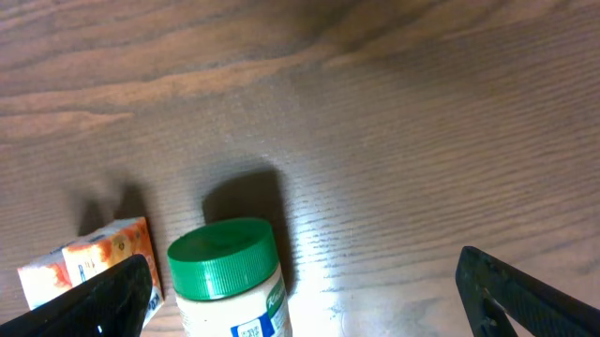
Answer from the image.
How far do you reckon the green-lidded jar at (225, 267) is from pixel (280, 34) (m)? Just about 0.148 meters.
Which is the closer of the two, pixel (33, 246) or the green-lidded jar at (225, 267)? The green-lidded jar at (225, 267), I think.
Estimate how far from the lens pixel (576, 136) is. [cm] Estimated at 19.7 centimeters.
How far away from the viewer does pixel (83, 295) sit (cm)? Roughly 6.8 centimeters from the viewpoint.
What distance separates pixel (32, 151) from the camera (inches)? 8.9 inches, roughly.
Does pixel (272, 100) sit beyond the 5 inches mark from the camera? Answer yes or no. Yes
